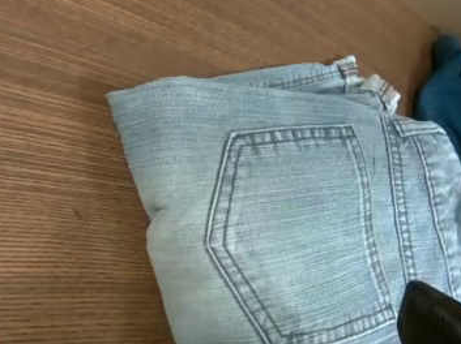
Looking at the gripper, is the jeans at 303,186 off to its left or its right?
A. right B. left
A
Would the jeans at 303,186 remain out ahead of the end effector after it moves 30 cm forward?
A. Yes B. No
B
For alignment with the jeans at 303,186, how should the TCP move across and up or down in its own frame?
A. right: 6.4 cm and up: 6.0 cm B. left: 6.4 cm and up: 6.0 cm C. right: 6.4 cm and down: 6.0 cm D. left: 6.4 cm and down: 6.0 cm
C
